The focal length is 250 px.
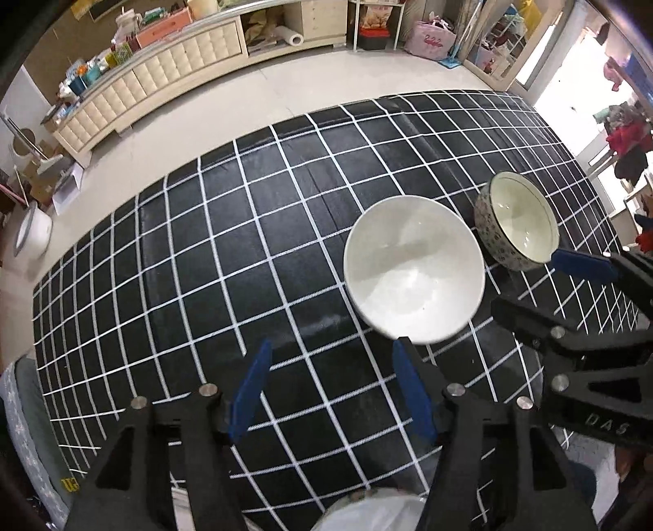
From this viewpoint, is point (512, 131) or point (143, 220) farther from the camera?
point (512, 131)

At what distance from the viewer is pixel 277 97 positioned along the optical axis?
907 millimetres

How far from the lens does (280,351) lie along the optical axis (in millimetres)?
211

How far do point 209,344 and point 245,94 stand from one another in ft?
3.939

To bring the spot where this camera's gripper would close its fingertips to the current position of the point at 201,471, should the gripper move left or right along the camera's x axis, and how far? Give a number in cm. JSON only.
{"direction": "left", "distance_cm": 3.1}

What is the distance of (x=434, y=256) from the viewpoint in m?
0.216

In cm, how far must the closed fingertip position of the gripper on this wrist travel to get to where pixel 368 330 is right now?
9.4

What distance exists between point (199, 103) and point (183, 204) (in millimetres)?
1129

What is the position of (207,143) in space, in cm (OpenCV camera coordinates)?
(-50.3, -53.6, 83.3)

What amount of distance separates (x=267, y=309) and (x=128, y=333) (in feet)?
0.575

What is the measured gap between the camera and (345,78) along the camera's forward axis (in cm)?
95.7

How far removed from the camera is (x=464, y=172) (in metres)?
0.268

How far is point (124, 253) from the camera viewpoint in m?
0.234

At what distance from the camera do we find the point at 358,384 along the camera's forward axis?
20.4cm

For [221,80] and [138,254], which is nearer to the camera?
[138,254]

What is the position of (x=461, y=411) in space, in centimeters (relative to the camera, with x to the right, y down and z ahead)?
(4.1, 4.3, 6.2)

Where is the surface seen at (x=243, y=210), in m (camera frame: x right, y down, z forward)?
(-0.093, -0.068, 0.248)

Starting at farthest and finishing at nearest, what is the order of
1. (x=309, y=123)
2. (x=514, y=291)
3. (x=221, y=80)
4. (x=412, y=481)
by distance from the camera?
(x=221, y=80), (x=309, y=123), (x=514, y=291), (x=412, y=481)

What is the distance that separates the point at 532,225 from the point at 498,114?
0.885 ft

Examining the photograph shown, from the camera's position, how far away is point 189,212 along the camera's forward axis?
0.813ft

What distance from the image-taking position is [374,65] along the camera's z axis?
101.0cm

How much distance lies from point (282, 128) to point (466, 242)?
258 mm

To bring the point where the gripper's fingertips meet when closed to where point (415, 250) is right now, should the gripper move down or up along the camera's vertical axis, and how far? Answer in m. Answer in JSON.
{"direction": "up", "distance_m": 0.057}

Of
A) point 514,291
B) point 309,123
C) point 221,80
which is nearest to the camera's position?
point 514,291

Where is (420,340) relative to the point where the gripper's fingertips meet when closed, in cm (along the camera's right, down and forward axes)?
(6.1, 1.0, 2.7)

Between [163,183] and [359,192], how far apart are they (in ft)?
0.827

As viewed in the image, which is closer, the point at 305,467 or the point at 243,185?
the point at 305,467
